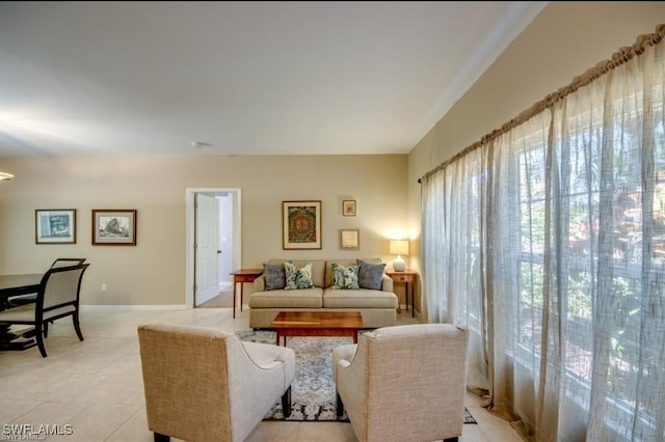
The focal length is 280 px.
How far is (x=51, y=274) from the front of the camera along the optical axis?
2904mm

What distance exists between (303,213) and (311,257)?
2.50ft

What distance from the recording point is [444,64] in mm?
2129

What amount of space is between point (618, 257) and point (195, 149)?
4854mm

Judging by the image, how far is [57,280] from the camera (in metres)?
3.00

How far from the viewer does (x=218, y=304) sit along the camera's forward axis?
4.92 metres

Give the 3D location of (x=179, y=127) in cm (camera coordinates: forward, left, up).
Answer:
(339, 188, 115)

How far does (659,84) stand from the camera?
3.34ft

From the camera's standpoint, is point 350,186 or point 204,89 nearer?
point 204,89

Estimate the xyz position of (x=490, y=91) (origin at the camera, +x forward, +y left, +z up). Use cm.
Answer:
(213, -122, 100)

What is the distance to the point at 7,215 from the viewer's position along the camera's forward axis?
4.66 meters

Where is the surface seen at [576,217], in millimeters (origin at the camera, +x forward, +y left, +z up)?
(1354, -1190, 18)

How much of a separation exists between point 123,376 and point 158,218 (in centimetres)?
282

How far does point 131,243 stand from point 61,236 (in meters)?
1.19

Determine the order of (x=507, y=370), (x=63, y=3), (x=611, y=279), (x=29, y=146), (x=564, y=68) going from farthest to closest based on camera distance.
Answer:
(x=29, y=146) → (x=507, y=370) → (x=564, y=68) → (x=611, y=279) → (x=63, y=3)

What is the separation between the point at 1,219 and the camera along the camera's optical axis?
4660 mm

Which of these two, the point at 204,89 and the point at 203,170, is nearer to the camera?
the point at 204,89

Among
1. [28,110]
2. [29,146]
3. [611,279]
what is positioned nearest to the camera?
[611,279]

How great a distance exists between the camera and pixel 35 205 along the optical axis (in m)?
4.67

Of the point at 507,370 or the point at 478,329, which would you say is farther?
the point at 478,329

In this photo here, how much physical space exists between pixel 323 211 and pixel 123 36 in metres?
3.33

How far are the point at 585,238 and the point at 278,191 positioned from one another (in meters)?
4.04

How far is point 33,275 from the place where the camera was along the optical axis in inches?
137
